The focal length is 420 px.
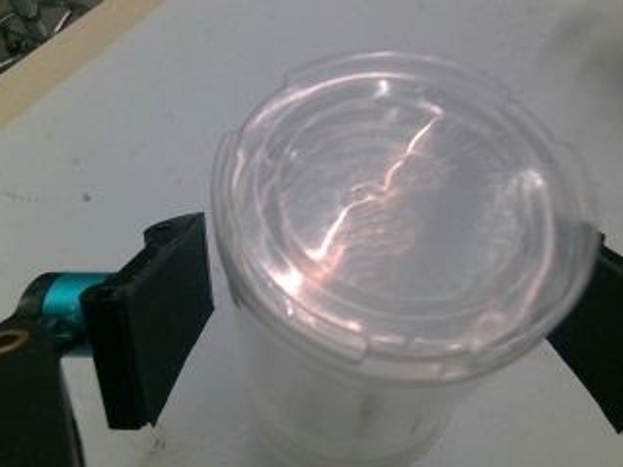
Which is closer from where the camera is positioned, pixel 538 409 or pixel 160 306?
pixel 160 306

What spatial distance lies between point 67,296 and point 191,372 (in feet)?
0.506

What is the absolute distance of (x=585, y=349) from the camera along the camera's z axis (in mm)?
88

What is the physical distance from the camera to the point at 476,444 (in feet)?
0.666

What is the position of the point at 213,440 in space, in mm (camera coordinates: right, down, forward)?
(-47, 100, 205)

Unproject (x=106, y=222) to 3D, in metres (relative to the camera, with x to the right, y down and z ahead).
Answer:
(-0.126, -0.007, 0.265)

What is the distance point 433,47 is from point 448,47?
1.3 cm

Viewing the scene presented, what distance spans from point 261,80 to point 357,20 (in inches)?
4.39

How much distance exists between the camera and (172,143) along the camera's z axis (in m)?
0.297

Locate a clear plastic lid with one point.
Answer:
(403, 213)

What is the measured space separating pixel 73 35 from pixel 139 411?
40.8cm

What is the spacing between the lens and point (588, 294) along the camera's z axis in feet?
0.284

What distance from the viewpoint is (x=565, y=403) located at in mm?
212

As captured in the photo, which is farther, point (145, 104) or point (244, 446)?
point (145, 104)

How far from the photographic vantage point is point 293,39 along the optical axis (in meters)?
0.354

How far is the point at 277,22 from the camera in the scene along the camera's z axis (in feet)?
1.199

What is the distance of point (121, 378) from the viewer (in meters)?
0.075
